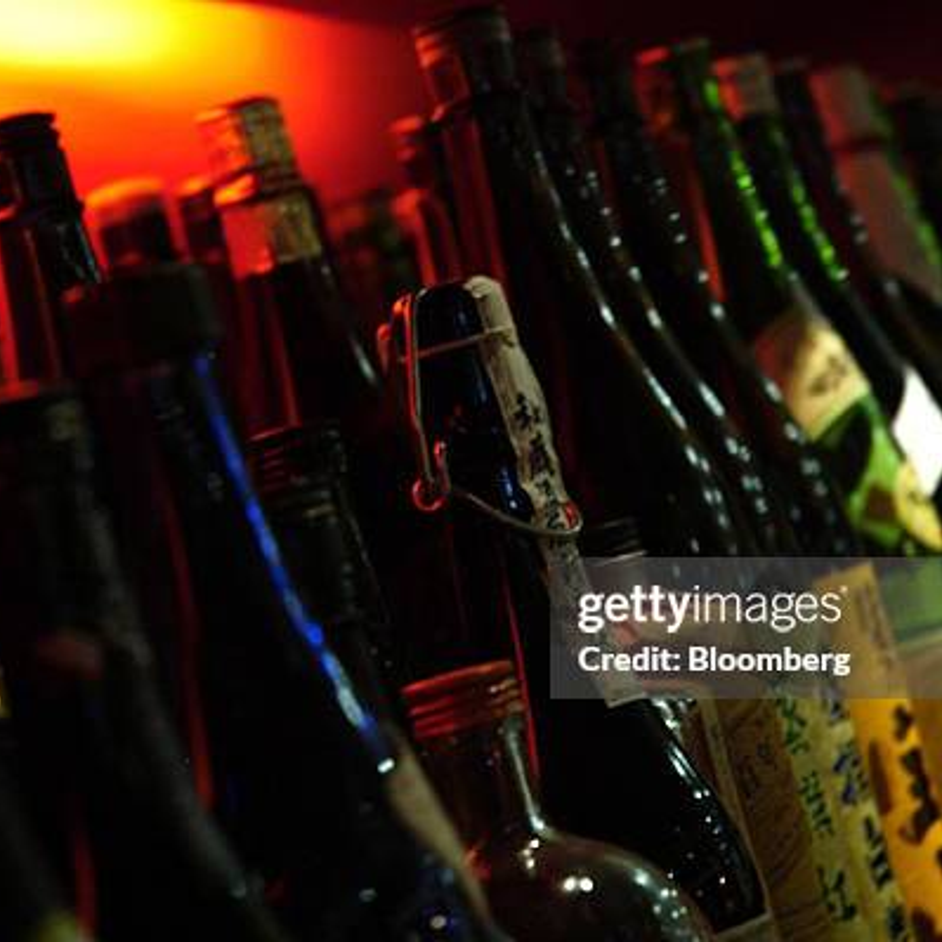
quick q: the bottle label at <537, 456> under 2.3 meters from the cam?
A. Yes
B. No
A.
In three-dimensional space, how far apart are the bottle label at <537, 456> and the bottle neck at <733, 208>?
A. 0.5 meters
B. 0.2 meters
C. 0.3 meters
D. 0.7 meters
A.
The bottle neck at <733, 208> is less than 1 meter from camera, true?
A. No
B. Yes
A.
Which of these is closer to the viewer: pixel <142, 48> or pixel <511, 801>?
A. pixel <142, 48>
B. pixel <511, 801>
B.
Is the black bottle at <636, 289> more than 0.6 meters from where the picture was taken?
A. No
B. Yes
B.
